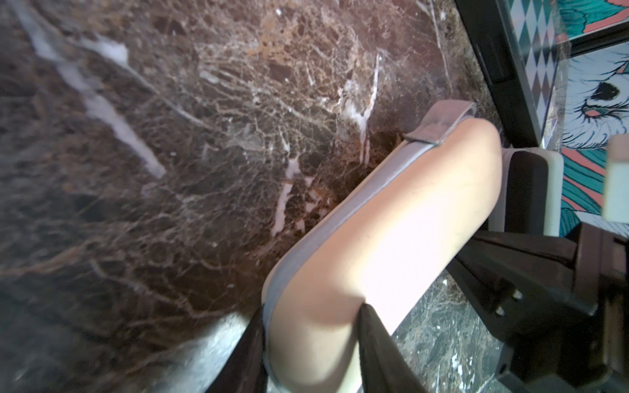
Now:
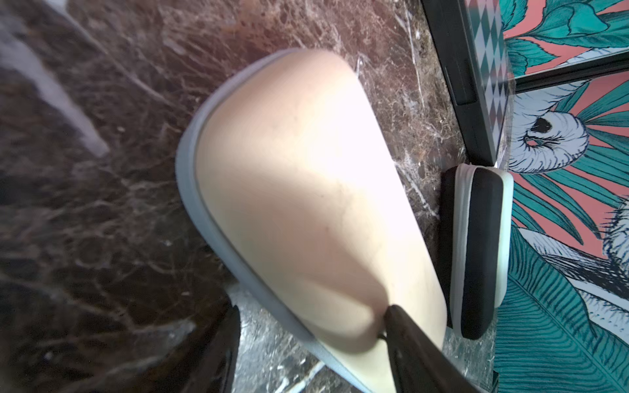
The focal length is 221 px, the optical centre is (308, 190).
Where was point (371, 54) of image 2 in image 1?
[391, 47]
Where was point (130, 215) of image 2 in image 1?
[185, 223]
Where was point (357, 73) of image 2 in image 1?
[376, 69]
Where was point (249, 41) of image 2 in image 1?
[271, 59]
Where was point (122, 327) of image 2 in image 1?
[185, 312]
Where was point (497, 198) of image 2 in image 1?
[540, 184]
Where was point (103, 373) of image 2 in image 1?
[174, 347]
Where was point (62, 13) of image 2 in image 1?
[125, 67]
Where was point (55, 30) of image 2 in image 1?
[121, 82]
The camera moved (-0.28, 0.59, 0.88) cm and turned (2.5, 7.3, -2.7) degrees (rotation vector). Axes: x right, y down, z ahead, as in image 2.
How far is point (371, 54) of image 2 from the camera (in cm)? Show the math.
Match in image 1: (391, 47)
Lens distortion: small, but non-square pixels can throw off triangulation
Estimated depth ≈ 15.7 cm
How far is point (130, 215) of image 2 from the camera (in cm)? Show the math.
Match in image 1: (185, 223)
Lens distortion: small
Without the rotation = (185, 223) rotated by (-2.5, -7.3, 2.7) degrees = (142, 229)
Parallax in y = 229 − 215 = 14 px
Pixels from centre = 229 − 190 = 39 px
Depth = (focal length × move down − pixels from centre × move ahead) ÷ parallax = (221 × 0.59 − 39 × 0.88) ÷ 14 = (130.39 − 34.32) ÷ 14 = 96.07 ÷ 14 = 6.9 cm
